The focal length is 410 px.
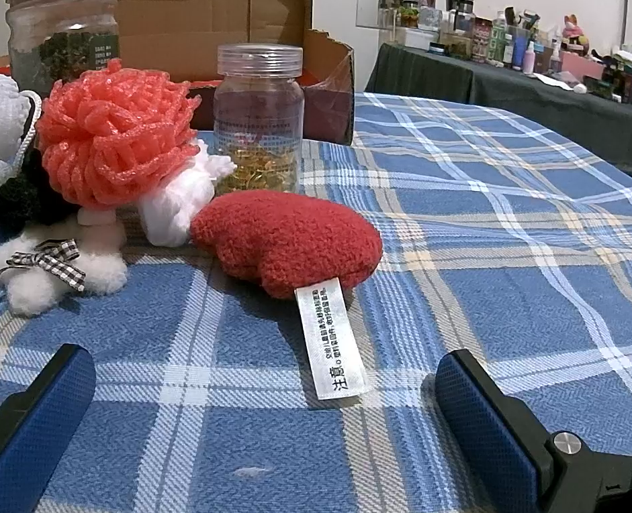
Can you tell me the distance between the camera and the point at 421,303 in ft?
0.472

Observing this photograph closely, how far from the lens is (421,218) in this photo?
0.199m

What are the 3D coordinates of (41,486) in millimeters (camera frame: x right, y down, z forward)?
(-56, 51, 64)

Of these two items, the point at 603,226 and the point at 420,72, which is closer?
the point at 603,226

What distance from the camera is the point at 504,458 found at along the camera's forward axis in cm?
7.3

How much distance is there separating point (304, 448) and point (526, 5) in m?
1.777

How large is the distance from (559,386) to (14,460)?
0.145m

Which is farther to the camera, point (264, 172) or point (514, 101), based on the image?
point (514, 101)

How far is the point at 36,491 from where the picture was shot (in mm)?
61

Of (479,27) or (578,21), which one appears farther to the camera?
(578,21)

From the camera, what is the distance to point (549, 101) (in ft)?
2.603

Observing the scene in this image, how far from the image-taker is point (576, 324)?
13.8 centimetres

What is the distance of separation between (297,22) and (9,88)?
0.421 meters

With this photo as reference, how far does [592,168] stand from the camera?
0.999 feet

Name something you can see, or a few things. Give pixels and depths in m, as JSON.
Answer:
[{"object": "small capsule jar", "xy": [258, 112], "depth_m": 0.174}]

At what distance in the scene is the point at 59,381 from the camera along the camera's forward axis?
0.079 metres

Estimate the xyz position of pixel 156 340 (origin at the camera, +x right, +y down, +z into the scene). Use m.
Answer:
(-0.047, 0.026, 0.116)

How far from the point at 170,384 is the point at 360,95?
18.29 inches
